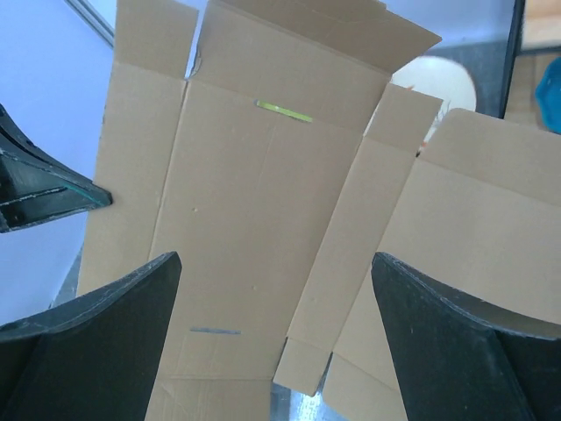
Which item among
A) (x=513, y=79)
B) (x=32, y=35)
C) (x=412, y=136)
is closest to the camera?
(x=412, y=136)

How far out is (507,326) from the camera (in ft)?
0.228

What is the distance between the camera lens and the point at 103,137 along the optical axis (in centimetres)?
28.5

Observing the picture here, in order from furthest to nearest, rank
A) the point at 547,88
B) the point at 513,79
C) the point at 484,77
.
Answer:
1. the point at 484,77
2. the point at 513,79
3. the point at 547,88

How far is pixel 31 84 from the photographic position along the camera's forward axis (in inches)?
28.31

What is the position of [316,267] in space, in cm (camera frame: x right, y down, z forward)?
(4.4, 6.6, 40.1)

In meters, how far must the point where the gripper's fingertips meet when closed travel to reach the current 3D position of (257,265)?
0.226

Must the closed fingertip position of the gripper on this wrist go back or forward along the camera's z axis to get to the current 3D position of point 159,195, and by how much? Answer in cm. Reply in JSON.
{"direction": "forward", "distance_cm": 16.5}

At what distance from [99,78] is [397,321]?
95.4cm

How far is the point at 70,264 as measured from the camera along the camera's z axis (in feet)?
2.609

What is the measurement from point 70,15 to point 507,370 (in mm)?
1005

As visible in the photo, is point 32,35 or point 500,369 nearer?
point 500,369

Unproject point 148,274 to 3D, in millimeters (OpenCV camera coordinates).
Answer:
(-44, 21, 116)

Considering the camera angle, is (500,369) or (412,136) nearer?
(500,369)

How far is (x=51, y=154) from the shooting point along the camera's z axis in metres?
0.765

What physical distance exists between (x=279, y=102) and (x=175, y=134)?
0.097 m

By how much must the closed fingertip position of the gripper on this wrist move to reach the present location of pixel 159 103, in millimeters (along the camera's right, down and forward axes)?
(-98, -111, 138)

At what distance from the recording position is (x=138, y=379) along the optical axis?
0.106 metres

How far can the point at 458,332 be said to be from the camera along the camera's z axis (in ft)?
0.258

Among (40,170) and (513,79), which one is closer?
(40,170)

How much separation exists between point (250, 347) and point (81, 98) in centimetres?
73.6

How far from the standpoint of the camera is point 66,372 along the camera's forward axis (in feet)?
0.231

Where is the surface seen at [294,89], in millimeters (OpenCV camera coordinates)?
(15, -111, 311)

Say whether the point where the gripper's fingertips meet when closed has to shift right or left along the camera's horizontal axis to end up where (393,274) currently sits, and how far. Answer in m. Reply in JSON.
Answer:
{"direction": "right", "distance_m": 0.043}

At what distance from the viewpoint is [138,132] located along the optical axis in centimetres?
29.0

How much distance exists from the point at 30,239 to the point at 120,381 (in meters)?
0.821

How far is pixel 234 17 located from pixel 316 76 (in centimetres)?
8.5
